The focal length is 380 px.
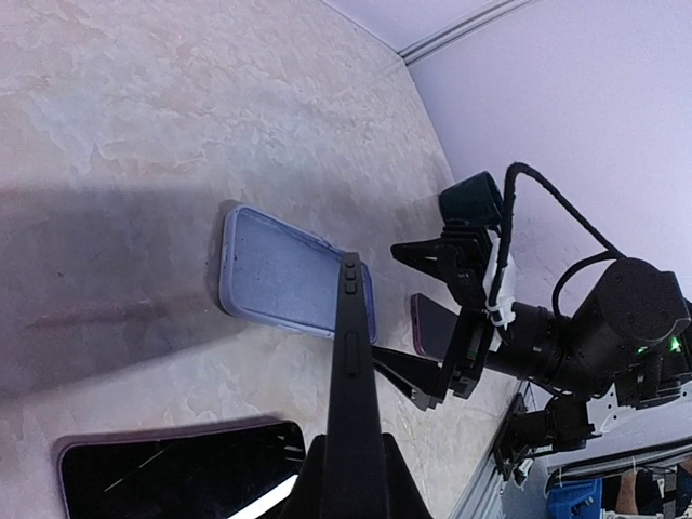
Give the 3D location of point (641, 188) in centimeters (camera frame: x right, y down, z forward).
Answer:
(55.5, -13.4, 56.2)

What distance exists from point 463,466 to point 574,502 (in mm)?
495

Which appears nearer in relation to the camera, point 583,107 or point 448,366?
point 448,366

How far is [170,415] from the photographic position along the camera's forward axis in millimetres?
170

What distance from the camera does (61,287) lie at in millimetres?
145

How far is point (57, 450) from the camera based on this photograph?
0.118 meters

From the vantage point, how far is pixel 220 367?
0.204m

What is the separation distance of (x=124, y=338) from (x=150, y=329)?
0.016 metres

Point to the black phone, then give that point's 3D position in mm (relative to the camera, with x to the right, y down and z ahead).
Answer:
(195, 474), at (-76, 107, 160)

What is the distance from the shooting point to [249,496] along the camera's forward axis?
17.7 cm

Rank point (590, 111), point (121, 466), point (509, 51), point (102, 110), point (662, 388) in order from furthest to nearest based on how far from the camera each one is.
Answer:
point (509, 51) → point (590, 111) → point (662, 388) → point (102, 110) → point (121, 466)

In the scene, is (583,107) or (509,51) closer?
(583,107)

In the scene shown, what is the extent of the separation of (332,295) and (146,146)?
0.179 meters

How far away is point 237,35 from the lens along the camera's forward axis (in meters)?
0.309

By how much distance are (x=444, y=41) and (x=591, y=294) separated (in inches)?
29.01

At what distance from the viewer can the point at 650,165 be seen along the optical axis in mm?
546

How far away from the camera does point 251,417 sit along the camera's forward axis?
0.686 ft

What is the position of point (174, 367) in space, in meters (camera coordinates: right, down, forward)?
(-0.091, 0.056, 0.182)
